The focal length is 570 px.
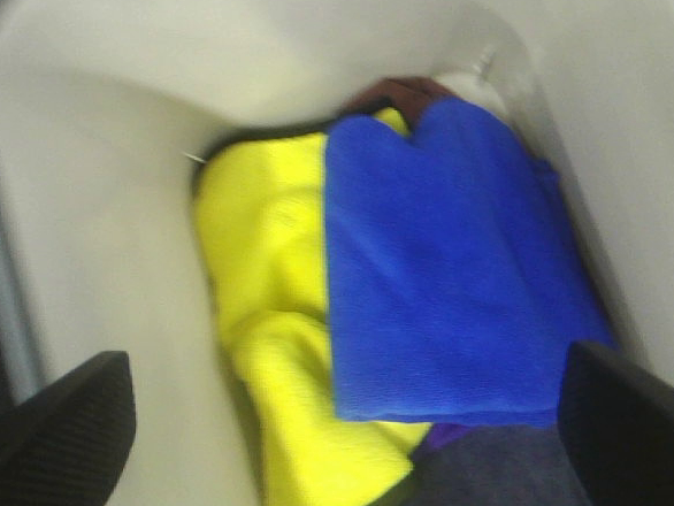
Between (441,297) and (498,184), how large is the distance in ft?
0.241

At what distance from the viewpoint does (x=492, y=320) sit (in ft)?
0.935

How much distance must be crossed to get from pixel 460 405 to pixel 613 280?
0.395 ft

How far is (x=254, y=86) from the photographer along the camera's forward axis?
0.334 m

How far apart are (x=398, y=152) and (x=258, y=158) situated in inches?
3.43

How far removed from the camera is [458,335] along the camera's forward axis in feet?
0.928

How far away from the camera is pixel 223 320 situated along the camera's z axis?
1.141 feet

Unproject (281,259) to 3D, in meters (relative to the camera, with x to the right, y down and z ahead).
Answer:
(-0.033, 0.004, 0.336)

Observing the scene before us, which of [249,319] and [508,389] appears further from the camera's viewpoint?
[249,319]

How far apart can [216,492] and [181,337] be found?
0.283 feet

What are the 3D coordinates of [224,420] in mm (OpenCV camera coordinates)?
(-66, 98, 341)

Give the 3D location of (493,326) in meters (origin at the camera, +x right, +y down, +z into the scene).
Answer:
(0.077, 0.036, 0.284)

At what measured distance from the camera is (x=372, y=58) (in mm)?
335

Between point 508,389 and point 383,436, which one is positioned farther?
point 383,436

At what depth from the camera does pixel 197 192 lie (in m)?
0.371

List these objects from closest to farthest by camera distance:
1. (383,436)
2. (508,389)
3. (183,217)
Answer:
(508,389) < (383,436) < (183,217)

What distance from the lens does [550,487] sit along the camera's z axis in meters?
0.329

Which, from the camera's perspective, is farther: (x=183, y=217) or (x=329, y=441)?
(x=183, y=217)

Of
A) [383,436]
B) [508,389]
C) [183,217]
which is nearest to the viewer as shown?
[508,389]

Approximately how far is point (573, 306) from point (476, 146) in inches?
3.92

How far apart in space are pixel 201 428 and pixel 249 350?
5.1cm

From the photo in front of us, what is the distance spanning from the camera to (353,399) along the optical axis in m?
0.282

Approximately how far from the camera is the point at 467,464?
335 millimetres
